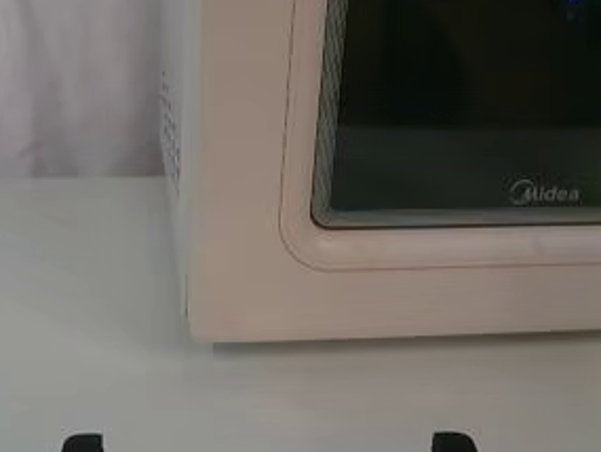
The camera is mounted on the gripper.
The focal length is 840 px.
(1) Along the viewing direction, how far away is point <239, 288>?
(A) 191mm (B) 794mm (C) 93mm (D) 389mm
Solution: D
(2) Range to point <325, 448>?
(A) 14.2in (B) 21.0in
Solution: A
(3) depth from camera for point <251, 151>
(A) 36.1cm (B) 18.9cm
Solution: A
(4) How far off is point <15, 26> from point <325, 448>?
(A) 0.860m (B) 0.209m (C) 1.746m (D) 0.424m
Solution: D
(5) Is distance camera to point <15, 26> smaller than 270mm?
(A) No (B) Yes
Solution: A
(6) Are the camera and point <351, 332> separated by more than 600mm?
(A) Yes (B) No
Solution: B
